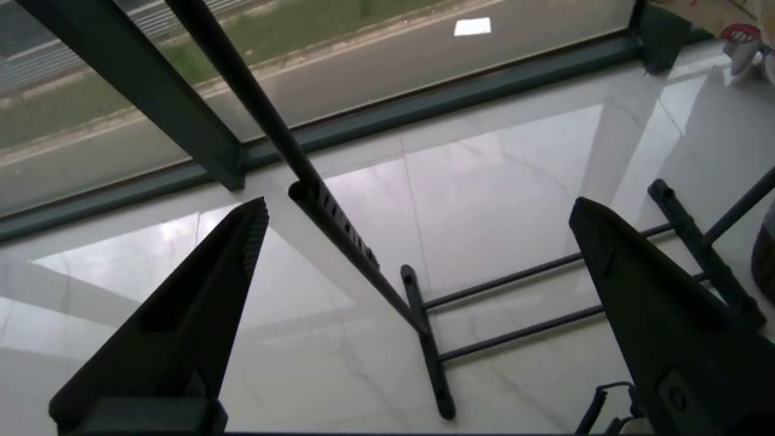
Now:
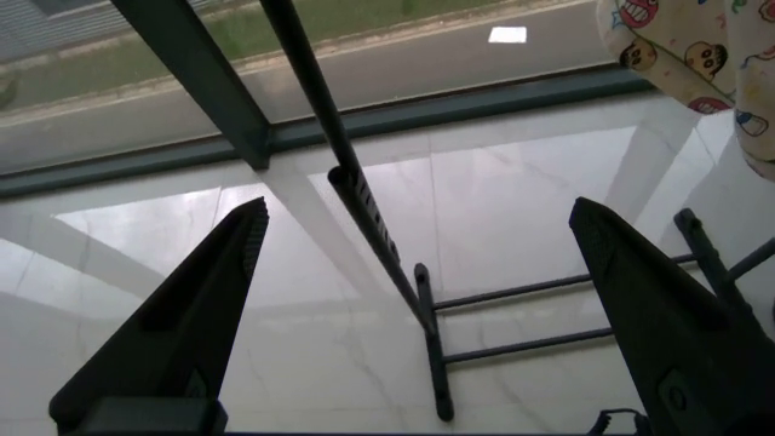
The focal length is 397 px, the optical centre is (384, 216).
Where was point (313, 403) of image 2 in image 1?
[314, 418]
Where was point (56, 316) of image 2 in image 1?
[43, 363]
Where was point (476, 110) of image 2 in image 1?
[445, 106]
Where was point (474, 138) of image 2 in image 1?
[446, 134]
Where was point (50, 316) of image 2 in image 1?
[37, 364]
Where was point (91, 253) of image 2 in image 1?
[74, 294]
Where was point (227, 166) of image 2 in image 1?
[202, 190]
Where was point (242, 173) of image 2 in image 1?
[218, 196]
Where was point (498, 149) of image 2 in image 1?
[471, 142]
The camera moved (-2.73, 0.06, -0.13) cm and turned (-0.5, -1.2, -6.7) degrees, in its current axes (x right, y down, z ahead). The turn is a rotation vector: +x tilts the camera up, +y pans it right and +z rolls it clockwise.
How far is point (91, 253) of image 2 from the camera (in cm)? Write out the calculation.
Match in image 1: (74, 294)
Lens distortion: small
Without the rotation = (74, 294) rotated by (0.5, 1.2, 6.7) degrees = (81, 254)
Parallax in x = 81 − 91 = -10 px
Pixels from centre = 81 − 384 = -303 px
Depth = (focal length × move right − pixels from centre × move ahead) ÷ parallax = (397 × (-2.73) − (-303) × (-0.13)) ÷ (-10) = (-1083.81 − 39.39) ÷ (-10) = -1123.2 ÷ (-10) = 112.3 cm
